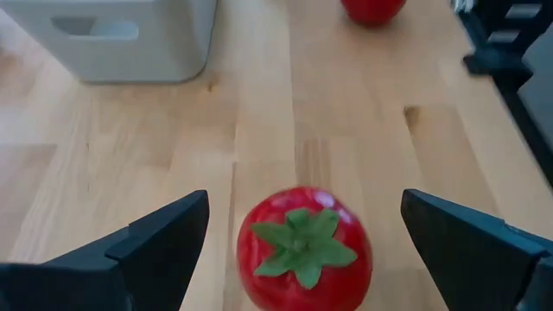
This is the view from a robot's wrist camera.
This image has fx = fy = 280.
To point right at the tomato located at (306, 270), I need to shift 0.001 m to the right and 0.025 m down.
In this image, the depth of the tomato located at (306, 270) is roughly 0.112 m.
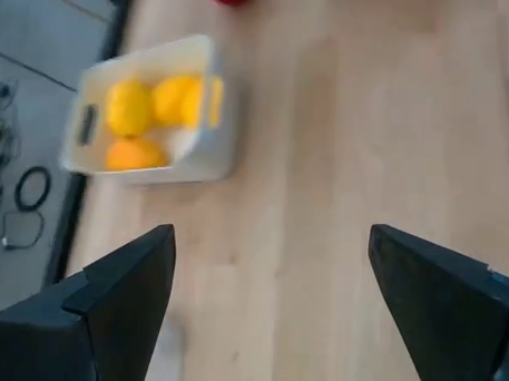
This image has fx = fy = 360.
In this image, the depth of the white basket located at (201, 150) is roughly 0.345 m.
